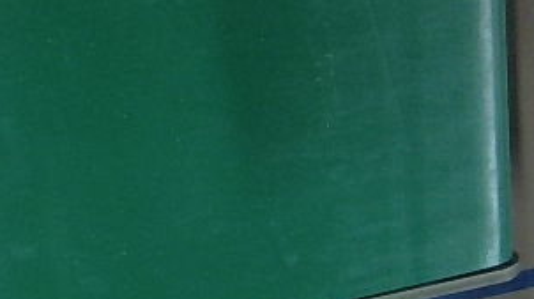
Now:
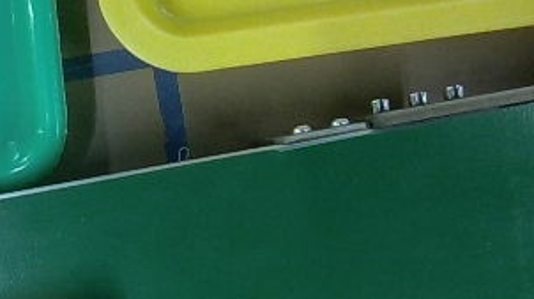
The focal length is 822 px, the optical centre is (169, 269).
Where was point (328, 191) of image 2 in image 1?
out of view
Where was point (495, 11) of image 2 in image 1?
out of view
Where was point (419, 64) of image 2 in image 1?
out of view
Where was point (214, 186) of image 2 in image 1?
out of view
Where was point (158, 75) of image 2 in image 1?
out of view
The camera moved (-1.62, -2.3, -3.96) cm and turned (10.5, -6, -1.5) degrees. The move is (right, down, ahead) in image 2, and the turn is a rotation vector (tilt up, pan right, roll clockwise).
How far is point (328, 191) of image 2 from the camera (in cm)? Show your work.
Match in image 1: out of view, so can't triangulate
Estimated depth ≈ 30.5 cm
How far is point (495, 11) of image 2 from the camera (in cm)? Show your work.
Match in image 1: out of view, so can't triangulate
Estimated depth ≈ 33.5 cm
